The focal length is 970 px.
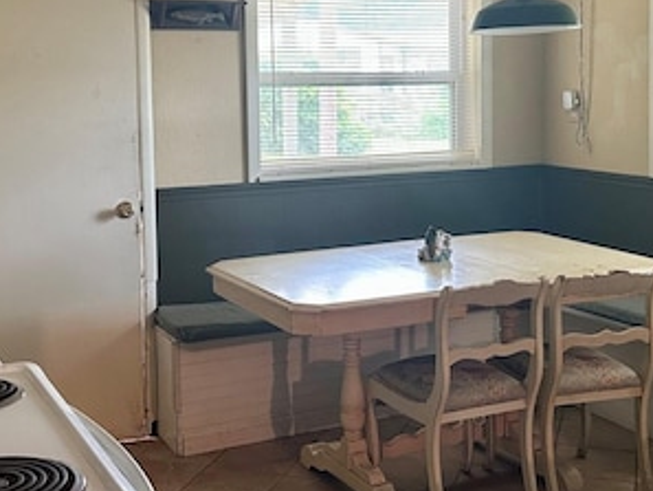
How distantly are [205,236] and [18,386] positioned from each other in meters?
2.36

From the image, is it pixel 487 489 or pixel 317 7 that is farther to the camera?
pixel 317 7

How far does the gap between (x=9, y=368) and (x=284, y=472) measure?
1947mm

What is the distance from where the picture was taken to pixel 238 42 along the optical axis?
409 cm

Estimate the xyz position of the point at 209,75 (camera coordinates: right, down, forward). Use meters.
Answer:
(-0.49, -0.72, 4.07)

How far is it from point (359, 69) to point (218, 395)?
1.60m

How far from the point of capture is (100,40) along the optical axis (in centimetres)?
379

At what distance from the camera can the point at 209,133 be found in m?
4.10

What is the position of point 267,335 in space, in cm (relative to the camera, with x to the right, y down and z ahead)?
(-24, 35, 393)

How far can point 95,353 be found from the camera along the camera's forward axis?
3.98m

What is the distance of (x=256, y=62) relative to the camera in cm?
413

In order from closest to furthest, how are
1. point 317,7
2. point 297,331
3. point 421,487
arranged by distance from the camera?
point 297,331 → point 421,487 → point 317,7

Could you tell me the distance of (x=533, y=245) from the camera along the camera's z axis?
3.87 m

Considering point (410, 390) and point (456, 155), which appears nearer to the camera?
point (410, 390)

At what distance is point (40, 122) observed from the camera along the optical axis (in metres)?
3.74

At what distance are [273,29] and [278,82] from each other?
0.76ft

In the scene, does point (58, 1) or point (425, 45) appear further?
point (425, 45)

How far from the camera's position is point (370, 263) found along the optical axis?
3564 mm

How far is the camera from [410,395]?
320 cm

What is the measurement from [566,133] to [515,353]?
1.85 meters

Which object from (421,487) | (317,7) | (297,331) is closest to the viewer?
(297,331)

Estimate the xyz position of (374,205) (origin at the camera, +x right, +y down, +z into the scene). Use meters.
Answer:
(0.22, -0.19, 4.50)

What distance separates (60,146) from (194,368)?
1015 millimetres
